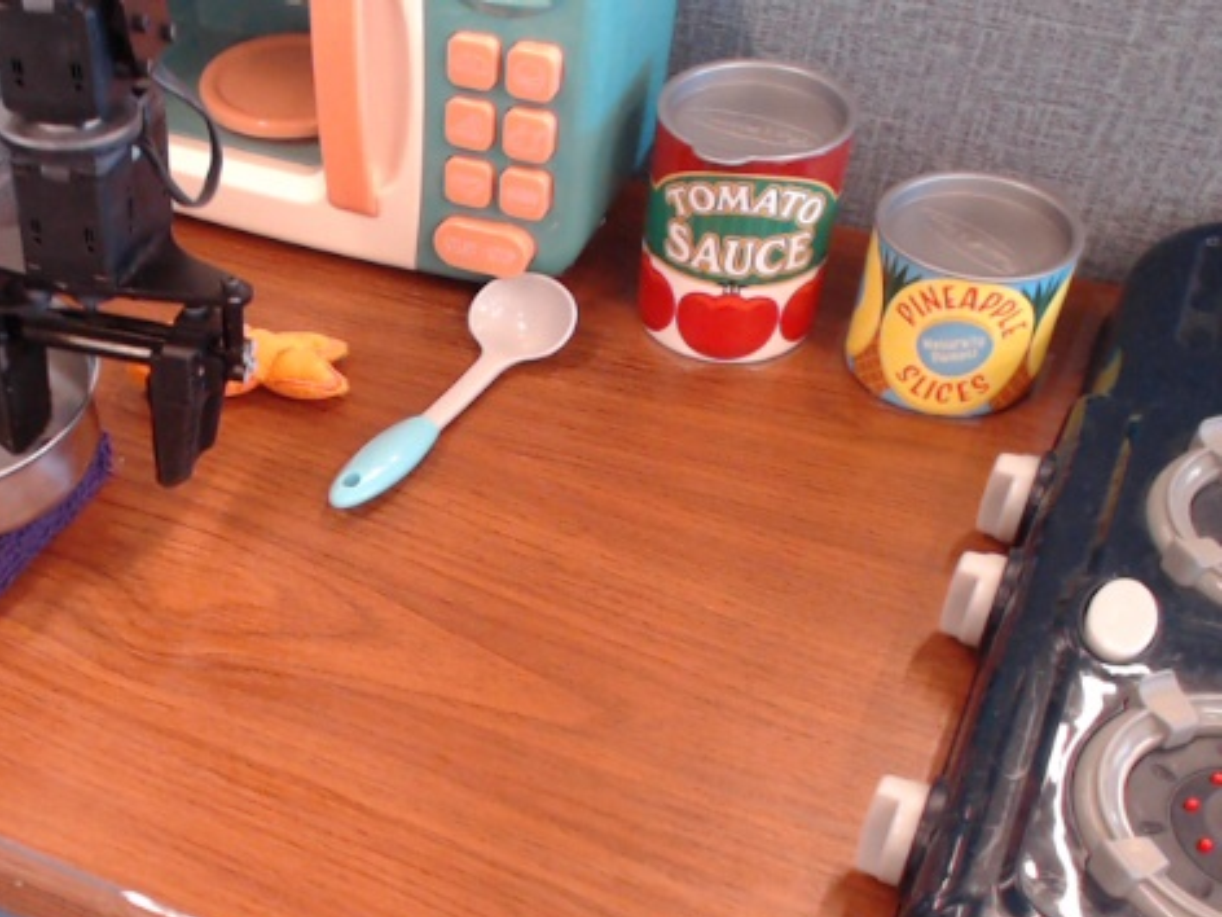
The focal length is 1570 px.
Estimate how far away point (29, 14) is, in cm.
40.4
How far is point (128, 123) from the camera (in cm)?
42.3
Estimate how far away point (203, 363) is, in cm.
45.7
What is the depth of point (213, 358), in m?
0.458
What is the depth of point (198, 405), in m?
0.460
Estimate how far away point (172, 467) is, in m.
0.477
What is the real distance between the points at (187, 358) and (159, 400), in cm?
1.8
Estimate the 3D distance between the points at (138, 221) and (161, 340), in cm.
3.4
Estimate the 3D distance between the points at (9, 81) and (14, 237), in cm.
6.1
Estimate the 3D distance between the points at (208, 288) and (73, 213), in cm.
4.2
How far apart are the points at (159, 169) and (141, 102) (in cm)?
2.4
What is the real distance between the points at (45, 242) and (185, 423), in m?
0.064
